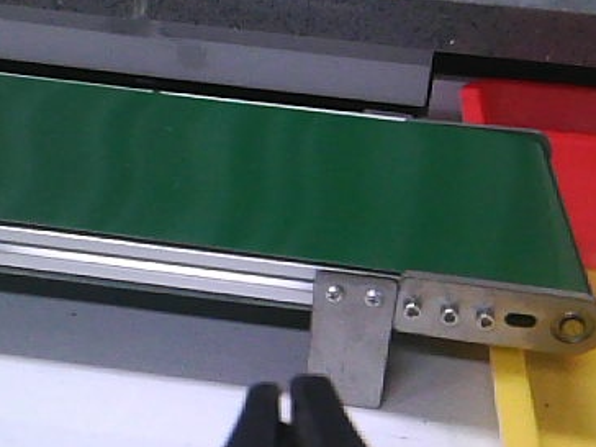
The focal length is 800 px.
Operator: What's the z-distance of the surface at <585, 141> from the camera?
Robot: 0.592 m.
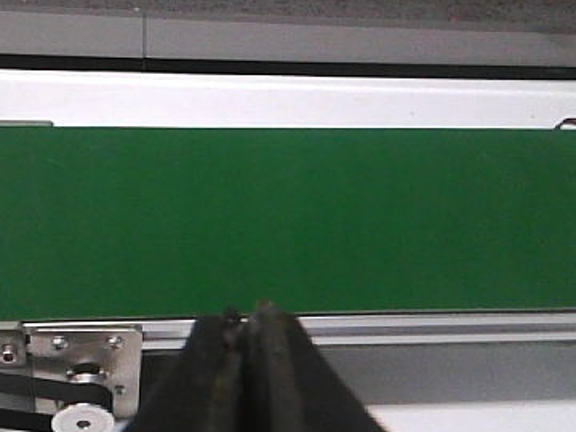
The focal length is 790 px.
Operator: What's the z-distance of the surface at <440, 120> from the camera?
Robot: 0.644 m.
